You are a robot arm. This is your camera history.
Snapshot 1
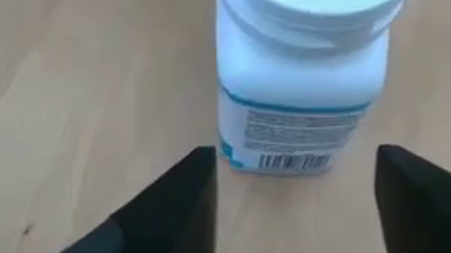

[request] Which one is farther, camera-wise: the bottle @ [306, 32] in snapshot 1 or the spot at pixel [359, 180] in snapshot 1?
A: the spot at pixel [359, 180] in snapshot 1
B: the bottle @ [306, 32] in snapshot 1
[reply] A
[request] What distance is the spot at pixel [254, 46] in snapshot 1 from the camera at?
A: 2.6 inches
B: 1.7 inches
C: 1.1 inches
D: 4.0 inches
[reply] D
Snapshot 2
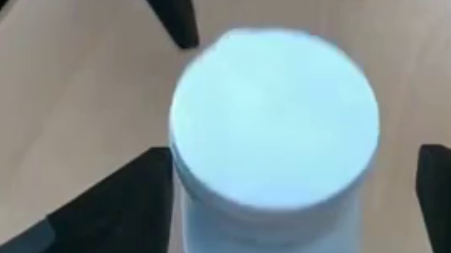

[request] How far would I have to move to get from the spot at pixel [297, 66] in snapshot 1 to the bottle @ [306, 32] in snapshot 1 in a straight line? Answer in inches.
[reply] 0.5 inches.
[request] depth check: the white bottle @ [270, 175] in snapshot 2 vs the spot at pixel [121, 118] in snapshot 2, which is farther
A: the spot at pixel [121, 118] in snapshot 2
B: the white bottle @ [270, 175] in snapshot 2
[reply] A
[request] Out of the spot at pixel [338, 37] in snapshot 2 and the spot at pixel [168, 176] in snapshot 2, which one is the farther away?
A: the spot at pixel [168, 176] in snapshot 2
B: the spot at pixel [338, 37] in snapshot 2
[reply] B
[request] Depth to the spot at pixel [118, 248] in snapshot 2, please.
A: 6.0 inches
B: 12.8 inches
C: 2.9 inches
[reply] C
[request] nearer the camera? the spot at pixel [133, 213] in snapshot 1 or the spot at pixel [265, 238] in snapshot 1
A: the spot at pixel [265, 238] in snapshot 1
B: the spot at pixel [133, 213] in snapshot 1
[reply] B
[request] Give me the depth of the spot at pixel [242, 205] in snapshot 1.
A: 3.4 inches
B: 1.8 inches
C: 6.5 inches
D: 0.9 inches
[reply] C
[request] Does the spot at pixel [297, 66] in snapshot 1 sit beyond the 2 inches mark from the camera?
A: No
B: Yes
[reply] B
